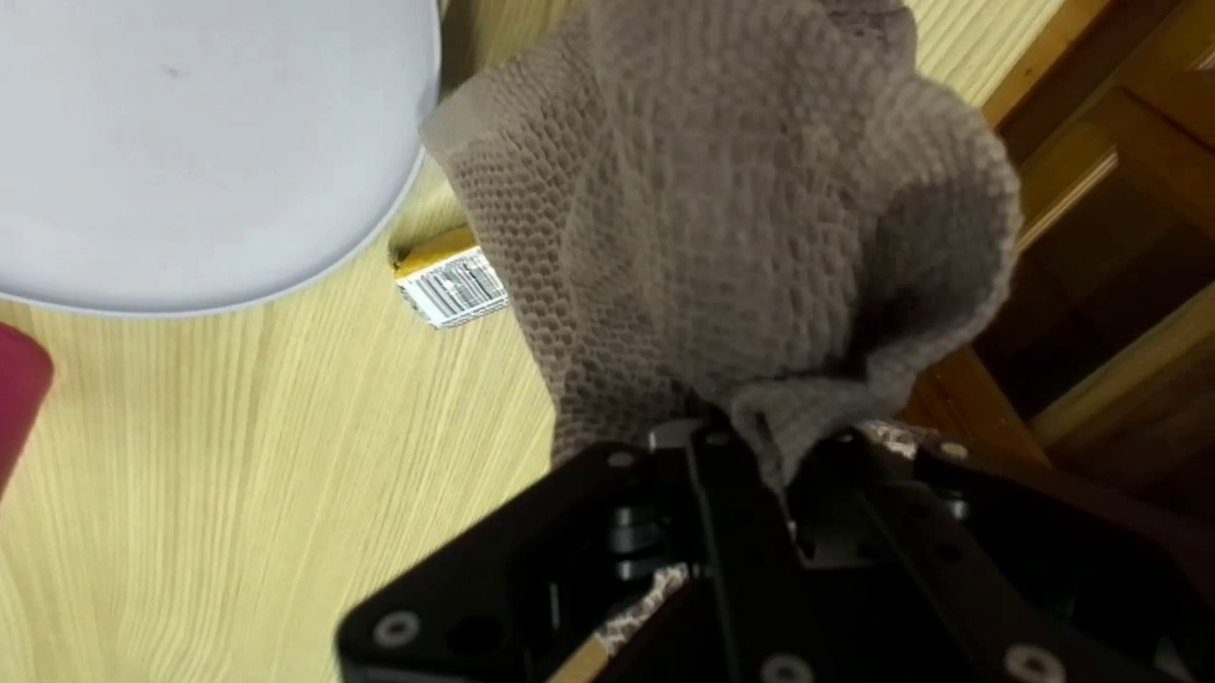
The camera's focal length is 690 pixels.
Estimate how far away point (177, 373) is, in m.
0.359
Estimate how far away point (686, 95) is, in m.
0.129
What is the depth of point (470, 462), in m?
0.442
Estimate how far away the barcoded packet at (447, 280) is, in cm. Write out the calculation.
Physical size ~ 4.2 cm
Endpoints: (427, 240), (468, 322)
Size in pixels = sqrt((468 - 427)**2 + (322 - 240)**2) = 92 px
Depth = focal length * physical size / size in pixels = 690 * 4.2 / 92 = 31.5 cm
